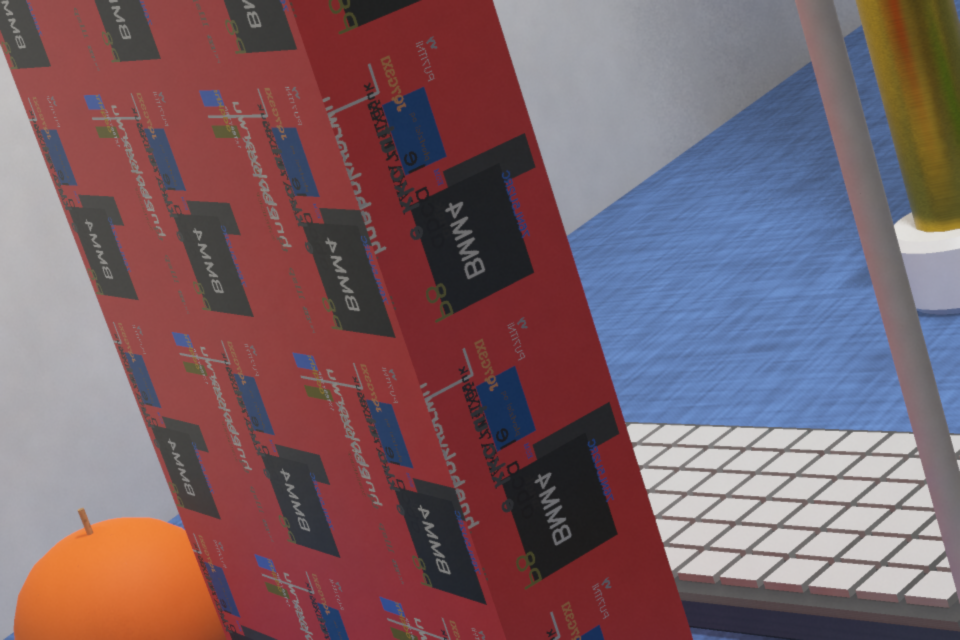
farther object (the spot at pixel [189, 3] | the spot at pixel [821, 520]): The spot at pixel [821, 520].
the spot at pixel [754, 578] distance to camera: 736mm.
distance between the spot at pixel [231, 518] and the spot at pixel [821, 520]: 211mm.
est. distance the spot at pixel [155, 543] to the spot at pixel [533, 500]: 264mm.
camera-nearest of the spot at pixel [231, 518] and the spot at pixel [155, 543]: The spot at pixel [231, 518].
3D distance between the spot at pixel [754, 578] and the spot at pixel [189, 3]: 293mm.
